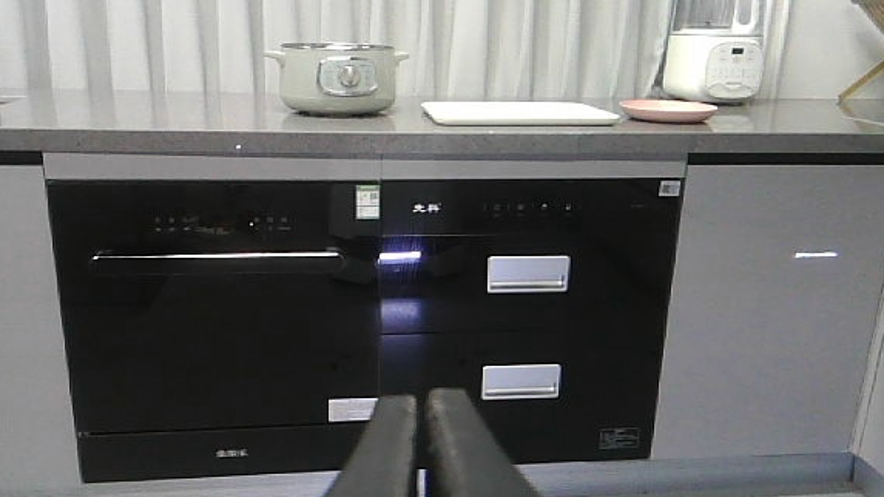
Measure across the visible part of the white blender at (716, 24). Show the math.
Actual size ≈ 21.5 cm
Endpoints: (673, 22), (762, 28)
Apparent size = sqrt((762 - 673)^2 + (28 - 22)^2) = 89 px
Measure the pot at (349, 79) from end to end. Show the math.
Actual size ≈ 22.6 cm
Endpoints: (281, 79), (394, 79)
Apparent size = 394 - 281 = 113 px
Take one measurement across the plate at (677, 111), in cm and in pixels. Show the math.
Actual size ≈ 17.6 cm
Endpoints: (623, 109), (713, 113)
Apparent size = sqrt((713 - 623)^2 + (113 - 109)^2) = 90 px
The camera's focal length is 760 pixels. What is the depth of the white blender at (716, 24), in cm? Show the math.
Depth = focal length * actual size / apparent size = 760 * 21.5 / 89 = 183.6 cm
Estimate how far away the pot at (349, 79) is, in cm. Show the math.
Depth = focal length * actual size / apparent size = 760 * 22.6 / 113 = 152.0 cm
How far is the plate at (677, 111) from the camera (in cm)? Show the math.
Depth = focal length * actual size / apparent size = 760 * 17.6 / 90 = 148.6 cm
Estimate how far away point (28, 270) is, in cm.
136.4
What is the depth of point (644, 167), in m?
1.451
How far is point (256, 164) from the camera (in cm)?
136.4
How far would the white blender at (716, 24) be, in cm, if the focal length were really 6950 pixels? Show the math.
Depth = focal length * actual size / apparent size = 6950 * 21.5 / 89 = 1678.9 cm
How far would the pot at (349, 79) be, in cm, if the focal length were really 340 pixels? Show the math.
Depth = focal length * actual size / apparent size = 340 * 22.6 / 113 = 68.0 cm
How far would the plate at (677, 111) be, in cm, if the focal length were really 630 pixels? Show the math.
Depth = focal length * actual size / apparent size = 630 * 17.6 / 90 = 123.2 cm
